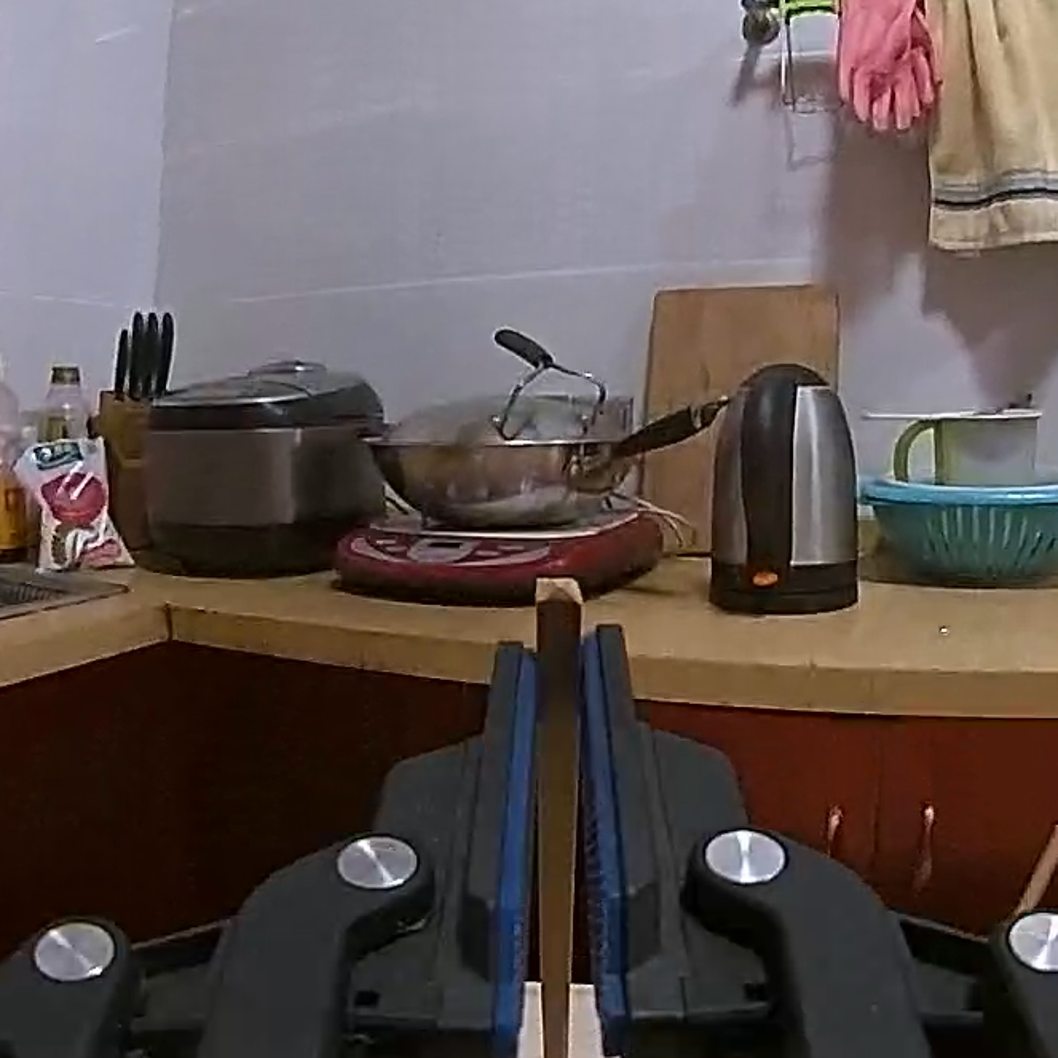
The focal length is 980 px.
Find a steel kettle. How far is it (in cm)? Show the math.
Position in the image: (782, 492)
Edge pixels: (712, 489), (856, 489)
Size in pixels = 856 − 712 = 144 px
Real size ≈ 14.3 cm
Depth = focal length × real size ÷ size in pixels = 980 × 14.3 ÷ 144 = 97.3 cm
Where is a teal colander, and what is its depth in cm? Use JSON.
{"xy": [985, 527], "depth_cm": 94.9}
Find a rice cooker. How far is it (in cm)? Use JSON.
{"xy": [256, 476], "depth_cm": 110.7}
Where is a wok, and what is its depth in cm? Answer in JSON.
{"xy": [511, 468], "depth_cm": 105.4}
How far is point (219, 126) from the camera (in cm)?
167.1
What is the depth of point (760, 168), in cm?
131.7
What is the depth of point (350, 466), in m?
1.179
